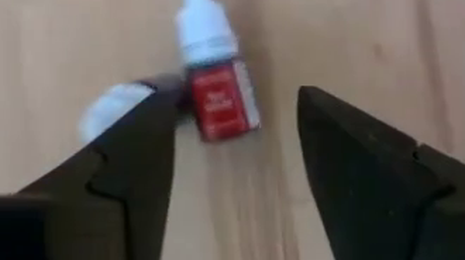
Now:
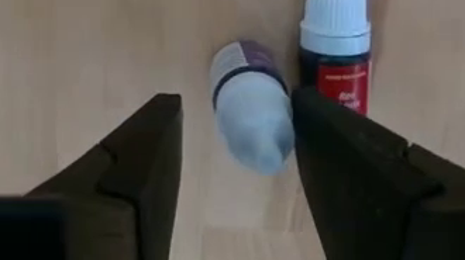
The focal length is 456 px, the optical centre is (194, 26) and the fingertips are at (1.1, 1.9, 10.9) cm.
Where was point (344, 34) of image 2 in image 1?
[208, 44]
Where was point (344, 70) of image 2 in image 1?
[214, 76]
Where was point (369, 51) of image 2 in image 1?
[239, 57]
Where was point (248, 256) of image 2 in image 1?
out of view
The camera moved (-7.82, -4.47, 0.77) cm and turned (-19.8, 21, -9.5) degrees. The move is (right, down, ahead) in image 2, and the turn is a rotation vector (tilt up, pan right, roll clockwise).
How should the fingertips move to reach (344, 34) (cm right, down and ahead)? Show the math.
Same point in image 1: (208, 44)
Lens distortion: small
Without the rotation = (208, 44) rotated by (19.8, -21, 9.5) degrees = (41, -136)
Shift in x = 41 − 344 = -303 px
Pixels from centre = 41 − 194 = -153 px
Depth = (focal length × move right − pixels from centre × move ahead) / shift = (456 × (-7.82) − (-153) × 0.77) / (-303) = (-3565.92 − (-117.81)) / (-303) = -3448.11 / (-303) = 11.4 cm
Right of the camera = (x − centre x) × depth / focal length = (344 − 194) × 11.4 / 456 = 3.8 cm
Down from the camera = (y − centre y) × depth / focal length = (34 − 26) × 11.4 / 456 = 0.2 cm
Offset = (right, down, depth) − fingertips = (3.8, 0.2, 11.4) − (1.1, 1.9, 10.9) = (2.7, -1.7, 0.5) cm
Is that point where the fingertips would close? maybe
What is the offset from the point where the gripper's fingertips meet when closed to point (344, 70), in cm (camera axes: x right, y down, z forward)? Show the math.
Same point in image 1: (214, 76)
Lens distortion: small
Without the rotation = (214, 76) rotated by (19.8, -21, 9.5) degrees = (44, -99)
Shift in x = 44 − 344 = -300 px
Pixels from centre = 44 − 194 = -150 px
Depth = (focal length × move right − pixels from centre × move ahead) / shift = (456 × (-7.82) − (-150) × 0.77) / (-300) = (-3565.92 − (-115.5)) / (-300) = -3450.42 / (-300) = 11.5 cm
Right of the camera = (x − centre x) × depth / focal length = (344 − 194) × 11.5 / 456 = 3.8 cm
Down from the camera = (y − centre y) × depth / focal length = (70 − 26) × 11.5 / 456 = 1.1 cm
Offset = (right, down, depth) − fingertips = (3.8, 1.1, 11.5) − (1.1, 1.9, 10.9) = (2.7, -0.8, 0.6) cm
Is that point where the fingertips would close? maybe
